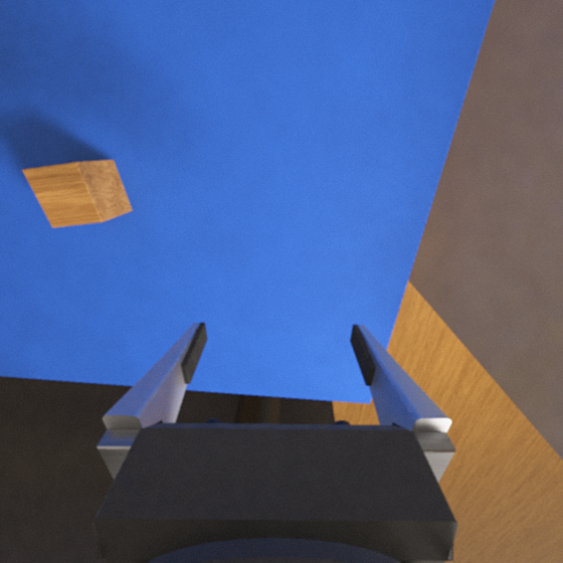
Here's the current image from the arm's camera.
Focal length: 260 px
(1) Please report the distance between the lens and the block at (78, 192). Answer in cm. Digits only.
Solution: 19.2
(2) Estimate the camera's range to point (234, 47). Answer in cm. Digits only.
Solution: 18.3
(3) the depth at point (496, 162) (cm)? Digits only.
Solution: 43.3
(4) How far does the block at (78, 192) sit from point (182, 154) (cm)? Digits only.
Solution: 8.3
(5) Tell me the distance between the camera and point (182, 154). Answer in cm. Digits only.
Solution: 21.6
(6) Going by depth from the camera, is point (70, 223) the nearer one relative to point (10, 316)? Reply YES or NO.
Solution: YES.
